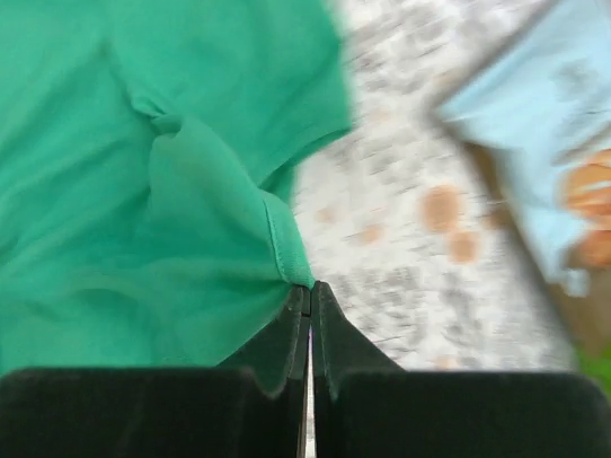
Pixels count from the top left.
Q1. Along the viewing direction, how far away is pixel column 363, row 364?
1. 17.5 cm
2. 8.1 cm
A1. 2. 8.1 cm

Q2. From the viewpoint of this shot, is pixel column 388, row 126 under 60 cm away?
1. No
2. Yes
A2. 2. Yes

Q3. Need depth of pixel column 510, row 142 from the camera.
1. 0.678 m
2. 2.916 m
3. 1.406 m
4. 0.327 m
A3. 4. 0.327 m

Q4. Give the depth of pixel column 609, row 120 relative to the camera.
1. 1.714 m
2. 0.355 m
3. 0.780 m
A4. 2. 0.355 m

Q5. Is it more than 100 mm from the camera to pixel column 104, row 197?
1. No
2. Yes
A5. 2. Yes

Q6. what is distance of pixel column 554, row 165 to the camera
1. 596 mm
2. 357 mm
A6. 2. 357 mm

